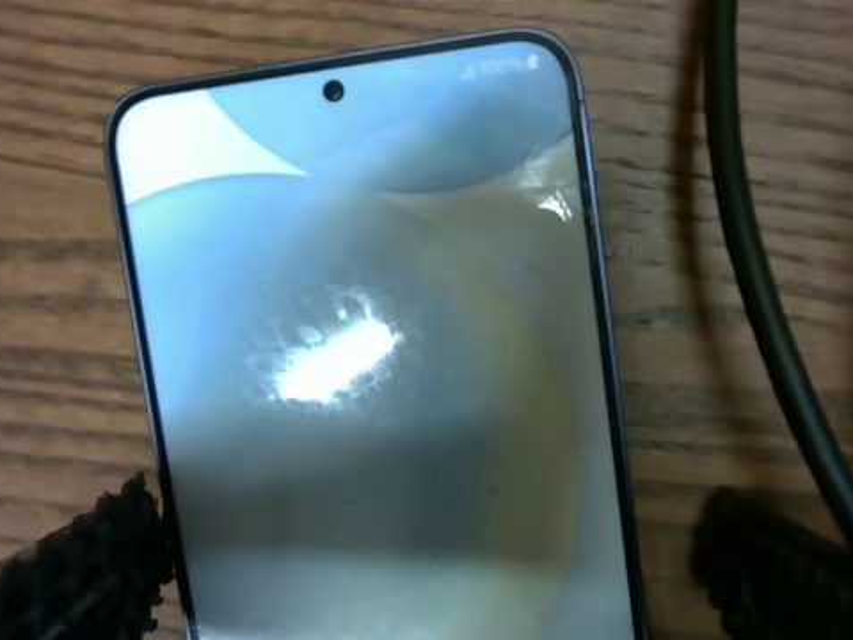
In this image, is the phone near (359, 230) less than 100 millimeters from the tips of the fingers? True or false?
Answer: True
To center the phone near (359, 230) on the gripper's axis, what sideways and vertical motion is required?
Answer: Left 14 millimeters, then up 46 millimeters
